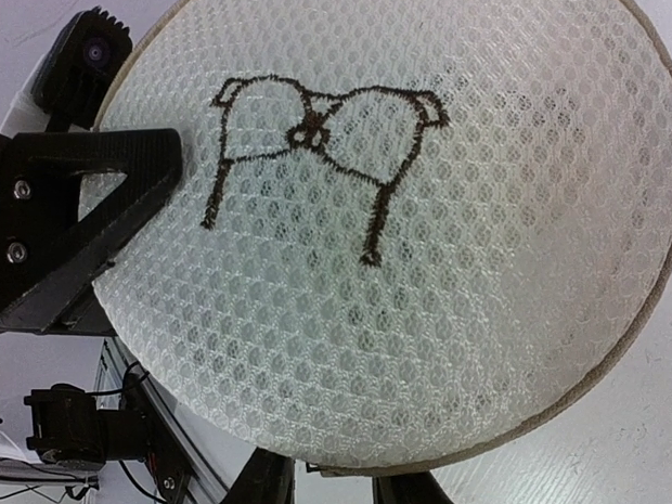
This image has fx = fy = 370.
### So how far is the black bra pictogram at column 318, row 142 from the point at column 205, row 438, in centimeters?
36.3 cm.

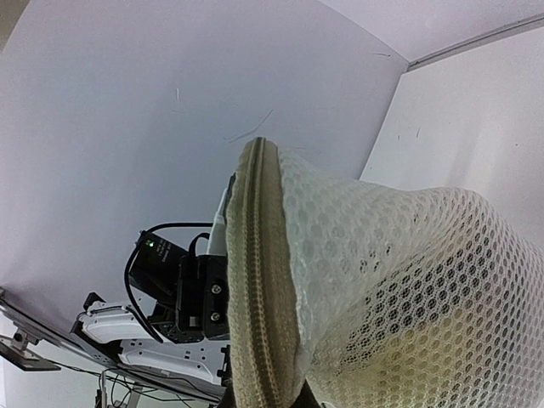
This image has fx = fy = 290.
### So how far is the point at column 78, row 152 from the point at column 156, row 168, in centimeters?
19.4 cm.

